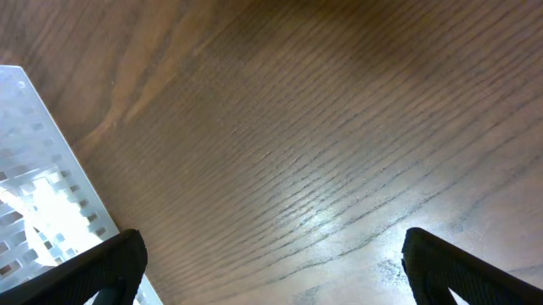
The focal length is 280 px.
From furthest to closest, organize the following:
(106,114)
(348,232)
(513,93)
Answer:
(106,114) > (348,232) > (513,93)

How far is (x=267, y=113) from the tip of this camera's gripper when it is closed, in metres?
0.096

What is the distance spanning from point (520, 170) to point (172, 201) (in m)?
0.221

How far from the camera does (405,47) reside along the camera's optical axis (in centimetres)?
14.1

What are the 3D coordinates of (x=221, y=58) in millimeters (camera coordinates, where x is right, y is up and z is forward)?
(-29, 57, 168)

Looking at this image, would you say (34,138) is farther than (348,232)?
Yes

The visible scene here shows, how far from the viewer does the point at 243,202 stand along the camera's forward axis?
196 mm

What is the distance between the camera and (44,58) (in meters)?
0.205

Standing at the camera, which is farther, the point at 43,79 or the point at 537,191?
the point at 43,79

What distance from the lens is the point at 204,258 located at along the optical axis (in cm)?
22.3

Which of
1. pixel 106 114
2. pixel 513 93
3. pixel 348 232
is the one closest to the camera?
pixel 513 93

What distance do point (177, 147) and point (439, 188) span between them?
0.557ft

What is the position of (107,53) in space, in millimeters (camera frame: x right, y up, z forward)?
(-112, 68, 189)

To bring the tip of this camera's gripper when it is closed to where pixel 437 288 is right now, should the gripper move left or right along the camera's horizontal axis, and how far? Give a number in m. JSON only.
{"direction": "right", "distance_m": 0.051}

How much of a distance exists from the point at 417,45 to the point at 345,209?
10.3 cm

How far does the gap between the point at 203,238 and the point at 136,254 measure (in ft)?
0.424

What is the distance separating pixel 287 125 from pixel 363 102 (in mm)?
46

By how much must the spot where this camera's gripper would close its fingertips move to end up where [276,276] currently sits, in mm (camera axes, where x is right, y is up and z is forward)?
(6, -60, 113)

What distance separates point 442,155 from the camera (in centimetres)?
15.2

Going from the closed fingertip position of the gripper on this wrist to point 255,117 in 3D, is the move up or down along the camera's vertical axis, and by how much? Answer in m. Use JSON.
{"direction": "up", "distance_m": 0.056}

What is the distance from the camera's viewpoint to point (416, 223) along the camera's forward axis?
0.167 m

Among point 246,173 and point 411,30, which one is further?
point 246,173

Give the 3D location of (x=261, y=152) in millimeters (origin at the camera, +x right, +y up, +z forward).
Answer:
(-5, -1, 181)

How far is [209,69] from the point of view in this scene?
17.3 centimetres

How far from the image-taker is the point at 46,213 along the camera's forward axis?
0.198 metres

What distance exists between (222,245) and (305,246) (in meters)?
0.065

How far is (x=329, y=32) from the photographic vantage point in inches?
5.84
